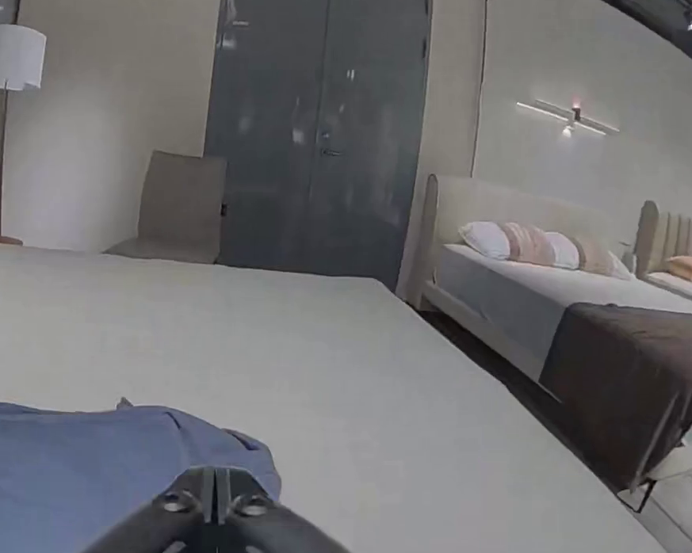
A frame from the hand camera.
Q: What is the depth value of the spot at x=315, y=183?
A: It's about 116 in away.
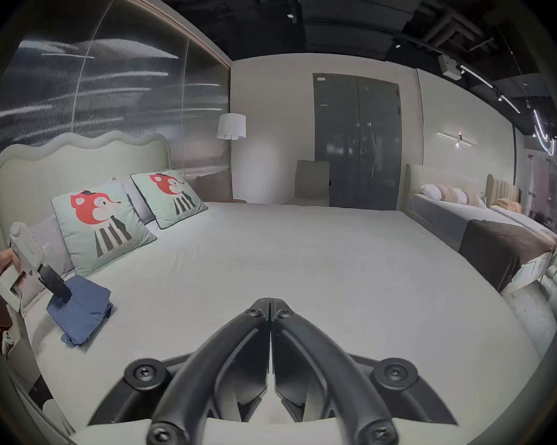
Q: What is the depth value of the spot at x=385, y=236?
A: It's about 30 in away.
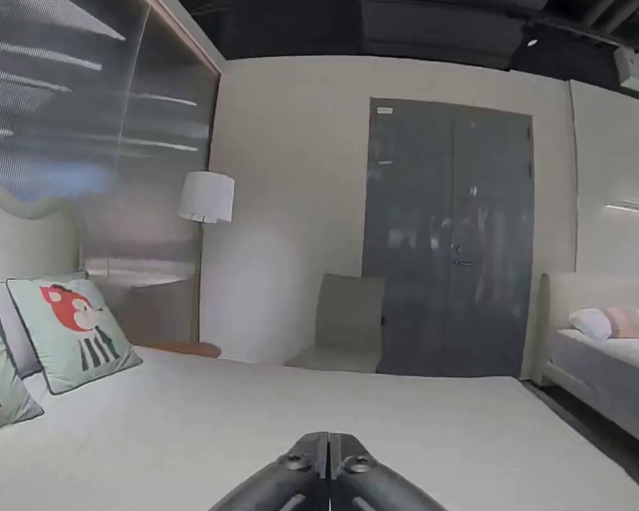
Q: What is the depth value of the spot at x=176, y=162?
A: It's about 102 in away.
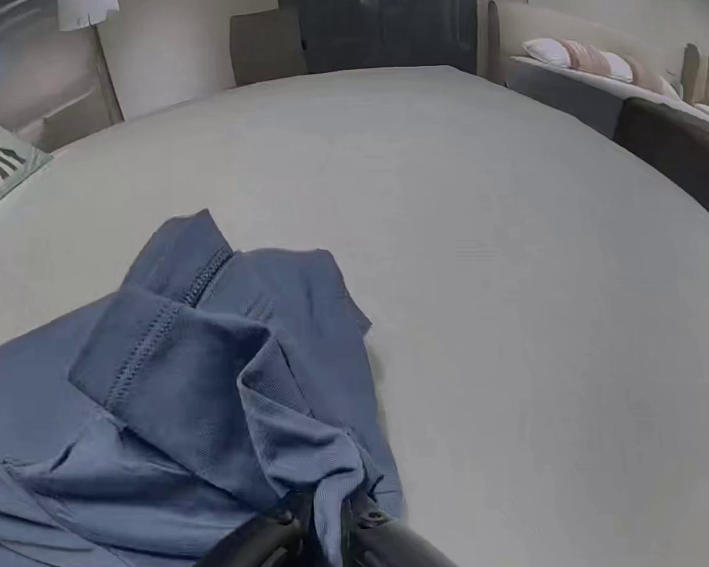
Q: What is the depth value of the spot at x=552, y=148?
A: It's about 16 in away.
